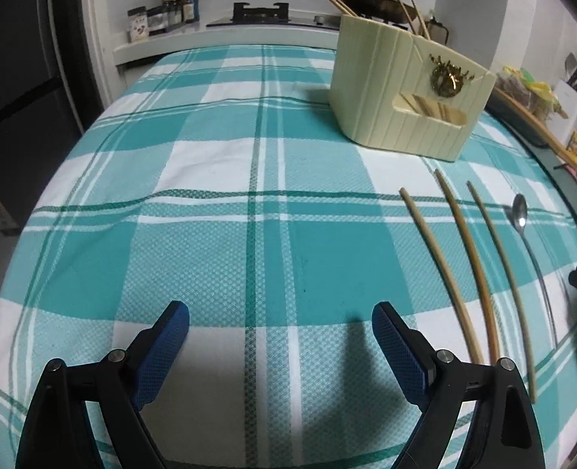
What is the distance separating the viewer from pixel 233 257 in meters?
0.14

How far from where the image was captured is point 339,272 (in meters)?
0.14

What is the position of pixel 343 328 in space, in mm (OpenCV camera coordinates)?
(30, 50, 124)

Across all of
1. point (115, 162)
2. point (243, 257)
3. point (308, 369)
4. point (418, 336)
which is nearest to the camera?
point (418, 336)

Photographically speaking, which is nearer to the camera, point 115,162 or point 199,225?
point 199,225

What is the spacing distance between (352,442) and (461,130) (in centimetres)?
28.8

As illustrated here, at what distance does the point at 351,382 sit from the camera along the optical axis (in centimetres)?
10.6

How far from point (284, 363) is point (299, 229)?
0.08 metres

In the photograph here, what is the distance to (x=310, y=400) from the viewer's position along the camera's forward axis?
0.10 metres

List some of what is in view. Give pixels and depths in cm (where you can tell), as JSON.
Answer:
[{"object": "cream utensil holder", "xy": [378, 103], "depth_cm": 19.0}, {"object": "metal spoon", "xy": [522, 220]}]

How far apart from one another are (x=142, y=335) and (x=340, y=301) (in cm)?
10.2

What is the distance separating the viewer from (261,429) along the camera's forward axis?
0.09 m

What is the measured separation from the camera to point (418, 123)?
0.20 m

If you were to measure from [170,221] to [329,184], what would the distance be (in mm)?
120

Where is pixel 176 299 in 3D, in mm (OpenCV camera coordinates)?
(-62, 36, 124)

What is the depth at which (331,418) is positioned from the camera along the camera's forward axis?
95 mm

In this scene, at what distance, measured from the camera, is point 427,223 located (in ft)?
0.58

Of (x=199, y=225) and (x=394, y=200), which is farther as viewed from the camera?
(x=394, y=200)
